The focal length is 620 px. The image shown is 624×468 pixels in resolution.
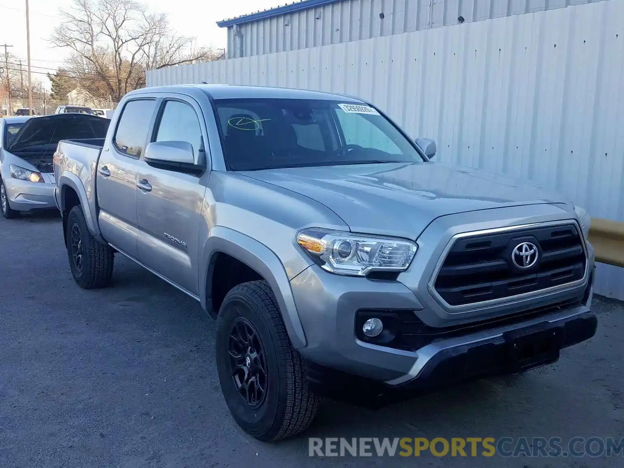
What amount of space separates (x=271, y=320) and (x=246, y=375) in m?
0.54

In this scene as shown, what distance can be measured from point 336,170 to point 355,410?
1448 millimetres

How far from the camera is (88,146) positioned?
19.5ft

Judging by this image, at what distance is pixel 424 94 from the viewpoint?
7.51 meters

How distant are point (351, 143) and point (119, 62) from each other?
4545cm

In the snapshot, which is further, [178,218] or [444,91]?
[444,91]

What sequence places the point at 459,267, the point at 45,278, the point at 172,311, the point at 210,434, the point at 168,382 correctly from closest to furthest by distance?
the point at 459,267, the point at 210,434, the point at 168,382, the point at 172,311, the point at 45,278

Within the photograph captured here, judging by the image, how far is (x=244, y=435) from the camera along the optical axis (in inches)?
135

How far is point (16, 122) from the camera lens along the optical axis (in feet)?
36.4

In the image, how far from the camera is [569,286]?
318 centimetres

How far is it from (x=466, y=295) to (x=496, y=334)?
26 centimetres

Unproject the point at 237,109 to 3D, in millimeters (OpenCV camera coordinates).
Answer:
(-500, -838, 4179)

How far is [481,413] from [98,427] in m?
2.22

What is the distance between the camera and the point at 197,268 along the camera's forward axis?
12.4 ft

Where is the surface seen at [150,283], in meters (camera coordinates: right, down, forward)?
(-1.70, 0.52, 6.54)

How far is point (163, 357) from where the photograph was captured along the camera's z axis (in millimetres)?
4559

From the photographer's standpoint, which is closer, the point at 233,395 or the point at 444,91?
the point at 233,395

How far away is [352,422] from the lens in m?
3.55

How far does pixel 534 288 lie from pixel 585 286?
472mm

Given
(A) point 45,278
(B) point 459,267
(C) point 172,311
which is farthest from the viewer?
(A) point 45,278

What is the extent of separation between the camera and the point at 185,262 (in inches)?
157

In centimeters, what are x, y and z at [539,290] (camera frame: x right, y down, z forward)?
(111, 28, 303)

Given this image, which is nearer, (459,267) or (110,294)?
(459,267)
